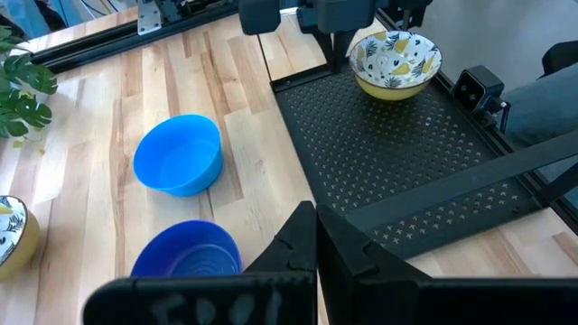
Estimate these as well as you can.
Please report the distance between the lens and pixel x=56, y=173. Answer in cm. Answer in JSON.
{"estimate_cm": 45.5}
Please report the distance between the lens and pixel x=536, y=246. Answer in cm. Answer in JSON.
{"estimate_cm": 29.6}
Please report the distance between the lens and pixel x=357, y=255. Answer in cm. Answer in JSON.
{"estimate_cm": 6.7}
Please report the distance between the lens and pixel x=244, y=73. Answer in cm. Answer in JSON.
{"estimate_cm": 51.2}
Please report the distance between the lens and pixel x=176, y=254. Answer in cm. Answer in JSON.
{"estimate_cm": 33.8}
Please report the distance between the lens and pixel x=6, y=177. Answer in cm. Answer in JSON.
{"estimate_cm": 46.7}
